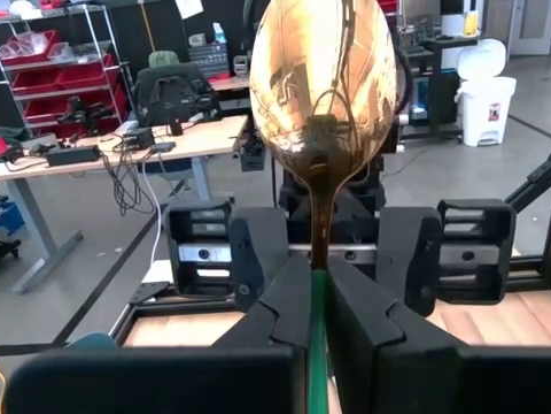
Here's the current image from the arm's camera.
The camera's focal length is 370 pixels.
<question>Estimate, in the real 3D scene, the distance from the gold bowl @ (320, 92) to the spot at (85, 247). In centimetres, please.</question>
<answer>around 315.9cm</answer>
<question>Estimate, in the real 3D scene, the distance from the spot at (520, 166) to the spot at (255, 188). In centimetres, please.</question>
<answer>around 226.9cm</answer>
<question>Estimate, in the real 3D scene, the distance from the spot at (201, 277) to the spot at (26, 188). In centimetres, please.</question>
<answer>around 283.6cm</answer>
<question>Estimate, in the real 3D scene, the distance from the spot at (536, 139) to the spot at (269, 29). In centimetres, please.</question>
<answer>around 431.3cm</answer>
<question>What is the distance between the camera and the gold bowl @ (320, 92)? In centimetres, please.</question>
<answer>around 9.8cm</answer>
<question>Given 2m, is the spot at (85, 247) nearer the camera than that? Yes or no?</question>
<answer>no</answer>
